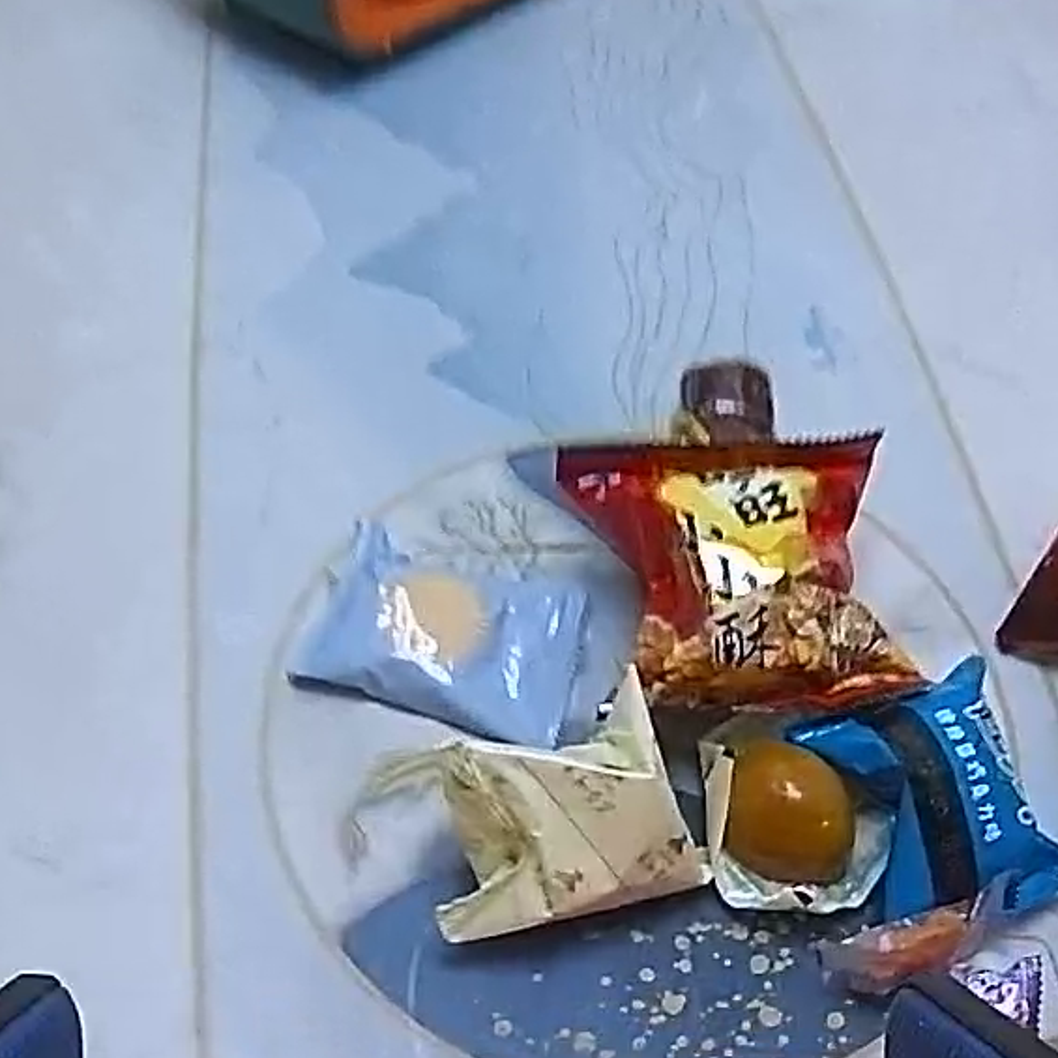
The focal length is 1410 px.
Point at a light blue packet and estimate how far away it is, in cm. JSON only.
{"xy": [442, 637], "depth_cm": 45.0}
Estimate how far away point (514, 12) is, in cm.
67.6
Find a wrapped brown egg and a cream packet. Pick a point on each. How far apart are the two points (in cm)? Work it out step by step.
Wrapped brown egg: pixel (781, 804), depth ≈ 40.7 cm
Cream packet: pixel (566, 824), depth ≈ 38.5 cm
Offset in the image plane ≈ 6.5 cm
Depth offset = 40.7 - 38.5 = 2.2 cm
Straight-line distance = √(offset in the image plane² + depth offset²) = √(6.5² + 2.2²) = 6.9 cm
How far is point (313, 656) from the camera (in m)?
0.45
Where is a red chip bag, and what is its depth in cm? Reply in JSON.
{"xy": [744, 573], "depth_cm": 41.0}
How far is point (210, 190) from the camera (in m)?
0.59
